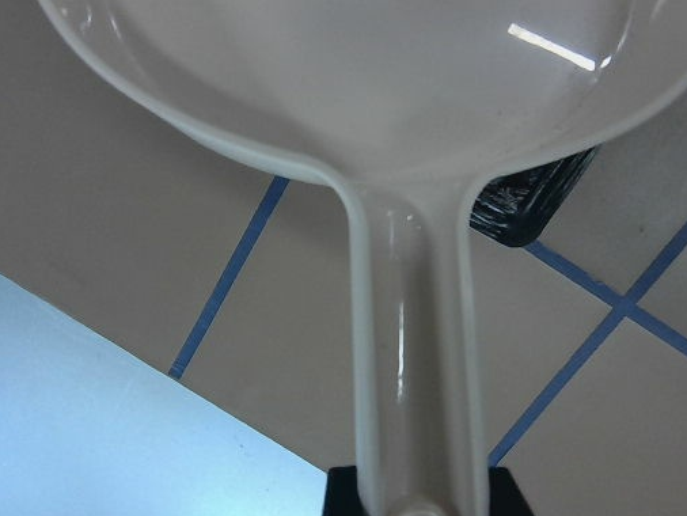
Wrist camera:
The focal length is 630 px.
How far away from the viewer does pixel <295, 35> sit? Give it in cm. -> Looks like 22.9 cm.
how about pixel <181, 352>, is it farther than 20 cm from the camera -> Yes
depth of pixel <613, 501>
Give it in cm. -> 44.4 cm from the camera.
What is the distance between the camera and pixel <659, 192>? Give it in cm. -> Roughly 38.2 cm.
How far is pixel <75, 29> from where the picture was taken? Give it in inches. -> Close to 7.5 in.
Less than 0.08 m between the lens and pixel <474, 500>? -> No
